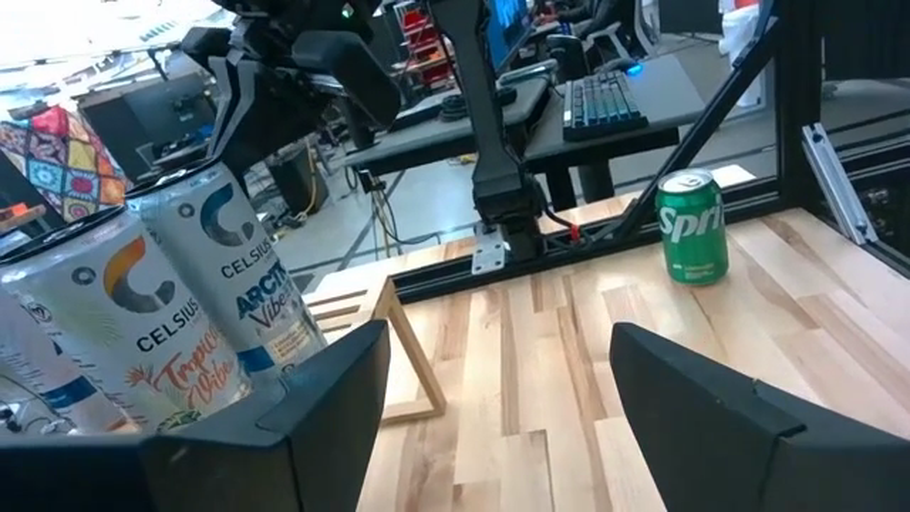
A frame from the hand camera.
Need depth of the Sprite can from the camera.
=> 491 millimeters
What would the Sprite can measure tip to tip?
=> 132 millimeters
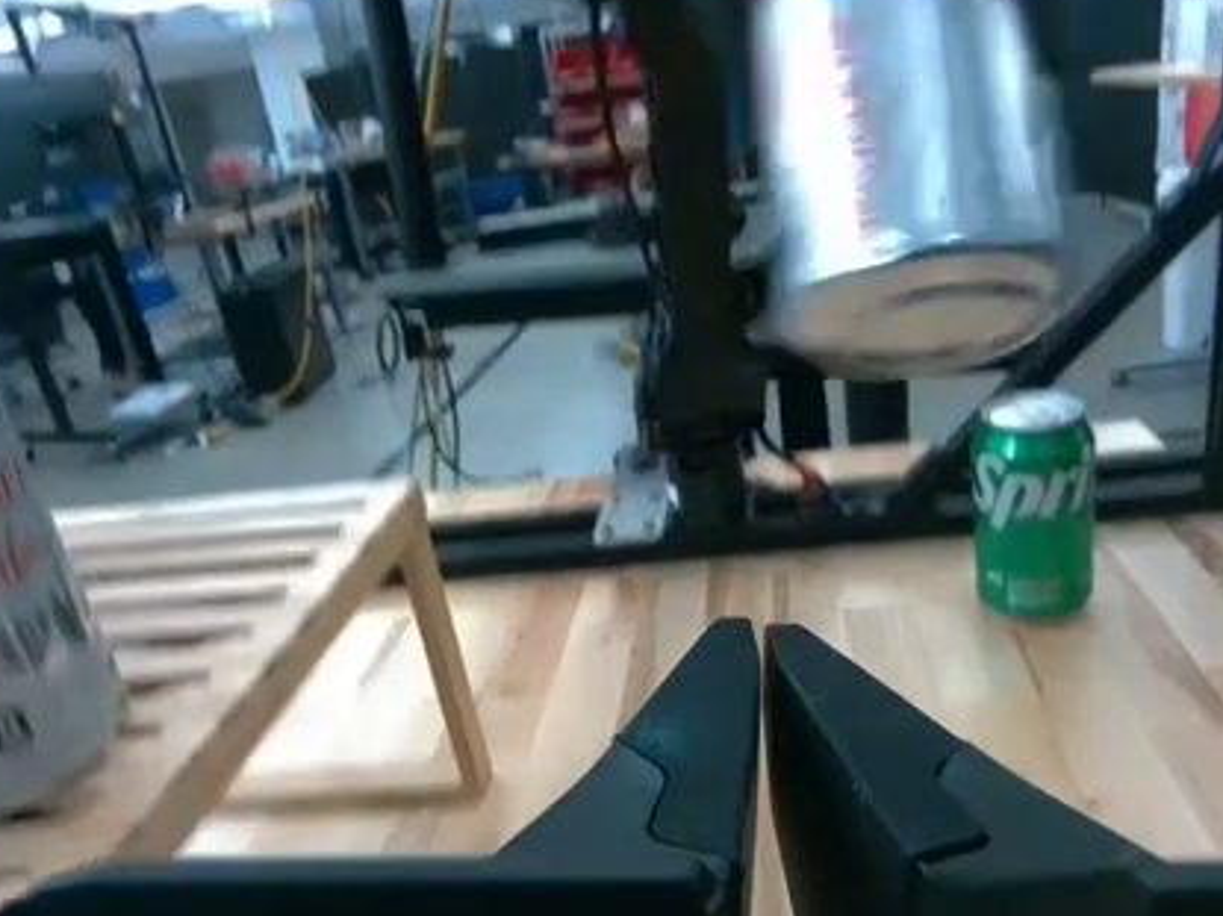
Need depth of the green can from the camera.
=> 519 millimeters
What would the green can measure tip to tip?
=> 131 millimeters
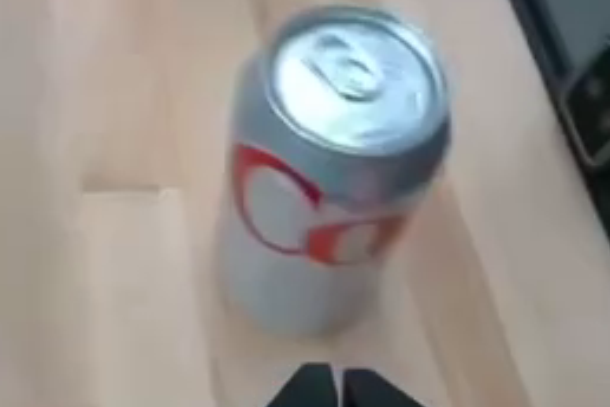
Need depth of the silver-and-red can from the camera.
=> 206 millimeters
